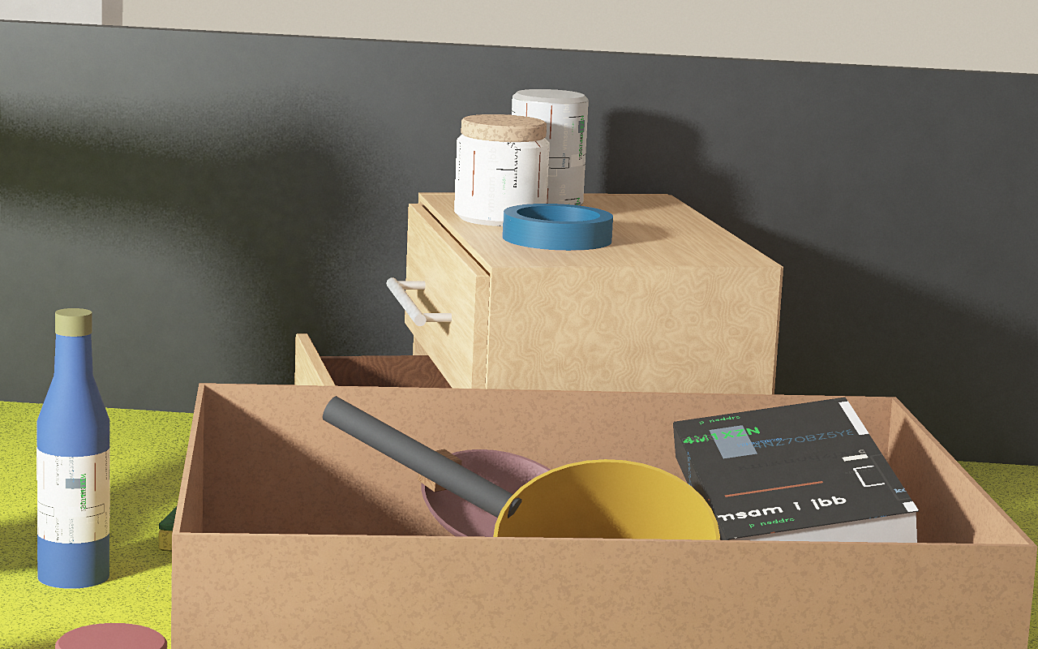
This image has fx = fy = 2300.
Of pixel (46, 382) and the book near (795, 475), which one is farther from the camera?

Pixel (46, 382).

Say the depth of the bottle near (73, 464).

~1.91m.

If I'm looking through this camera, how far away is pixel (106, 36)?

~2.39m.

